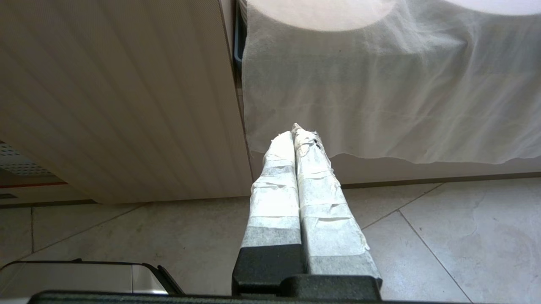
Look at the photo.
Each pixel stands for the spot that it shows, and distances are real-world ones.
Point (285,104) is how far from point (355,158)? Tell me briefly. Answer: Looks like 25 centimetres.
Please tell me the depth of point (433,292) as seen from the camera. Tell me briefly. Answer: Approximately 63 centimetres.
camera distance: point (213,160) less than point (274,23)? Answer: No
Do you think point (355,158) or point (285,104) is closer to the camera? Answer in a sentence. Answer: It looks like point (285,104) is nearer.
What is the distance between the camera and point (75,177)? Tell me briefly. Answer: Roughly 59 centimetres.
